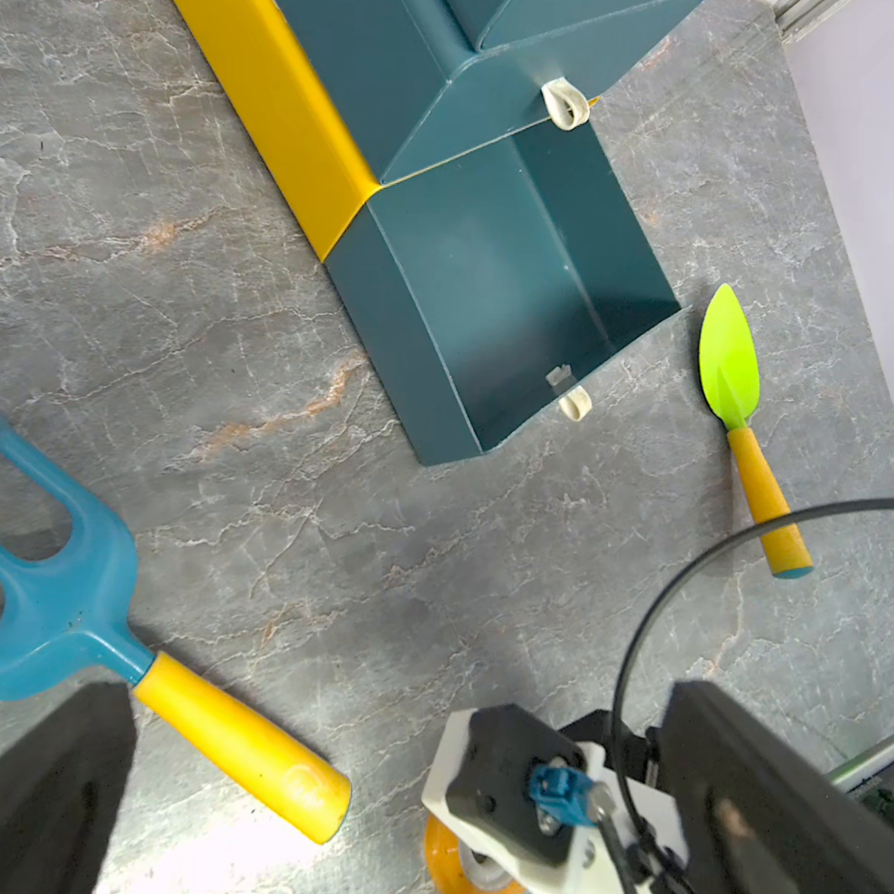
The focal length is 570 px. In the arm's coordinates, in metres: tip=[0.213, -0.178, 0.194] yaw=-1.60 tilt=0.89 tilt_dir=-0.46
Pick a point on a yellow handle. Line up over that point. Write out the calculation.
Yellow handle: pixel (265, 760)
Where the gripper would land: (200, 635)
Gap right in the picture ≈ 0.026 m
Gap up in the picture ≈ -0.044 m
Picture right, in the arm's axes = (cos(yaw), sin(yaw)) = (cos(-1.60), sin(-1.60)) = (-0.029, -1.000)
Picture up, in the arm's axes = (-sin(yaw), cos(yaw)) = (1.000, -0.029)
Move = gap right * picture right + gap up * picture up = 0.026 * (-0.029, -1.000) + (-0.044) * (1.000, -0.029) = (-0.045, -0.025) m
Target = tip + move = (0.213, -0.178) + (-0.045, -0.025) = (0.168, -0.203) m
Length of the move = sqrt((-0.045)^2 + (-0.025)^2) = 0.051 m
Already lined up (within 0.02 m)? 0.051 >= 0.02, so no
